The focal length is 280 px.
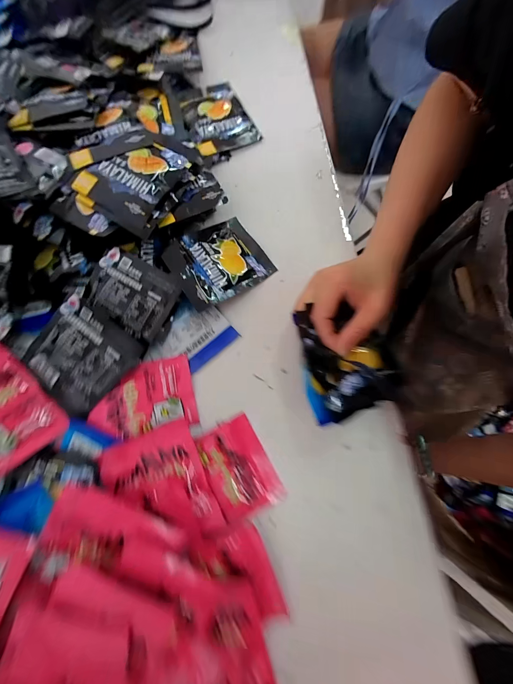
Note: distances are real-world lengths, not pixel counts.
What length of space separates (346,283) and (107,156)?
0.275 meters

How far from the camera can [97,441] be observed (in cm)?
26.7

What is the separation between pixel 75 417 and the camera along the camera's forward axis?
0.279 m

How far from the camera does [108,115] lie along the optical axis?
12.10 inches

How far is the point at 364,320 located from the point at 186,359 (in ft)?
0.598

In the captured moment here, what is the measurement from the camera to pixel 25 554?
228 mm

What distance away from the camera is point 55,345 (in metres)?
0.269

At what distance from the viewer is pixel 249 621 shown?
0.237 metres

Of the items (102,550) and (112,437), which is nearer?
(102,550)

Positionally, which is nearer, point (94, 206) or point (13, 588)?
point (13, 588)

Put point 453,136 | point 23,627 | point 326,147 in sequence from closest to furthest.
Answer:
point 23,627 < point 453,136 < point 326,147

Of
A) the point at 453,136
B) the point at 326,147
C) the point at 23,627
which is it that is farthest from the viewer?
the point at 326,147

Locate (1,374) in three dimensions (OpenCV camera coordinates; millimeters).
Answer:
(-248, 32, 269)

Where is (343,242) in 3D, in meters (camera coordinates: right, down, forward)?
(0.103, -0.119, 0.329)

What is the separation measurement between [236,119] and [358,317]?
0.315 m

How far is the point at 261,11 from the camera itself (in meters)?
0.417

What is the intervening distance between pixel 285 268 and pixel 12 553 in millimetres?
364

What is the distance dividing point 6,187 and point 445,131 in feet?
1.385

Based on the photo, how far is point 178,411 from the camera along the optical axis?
28.1 cm

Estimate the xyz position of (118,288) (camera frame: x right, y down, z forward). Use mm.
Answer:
(-142, -55, 284)

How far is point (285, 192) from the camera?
1.135 feet

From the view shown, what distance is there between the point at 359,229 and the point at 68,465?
2.852ft

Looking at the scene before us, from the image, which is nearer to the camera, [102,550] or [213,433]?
[102,550]
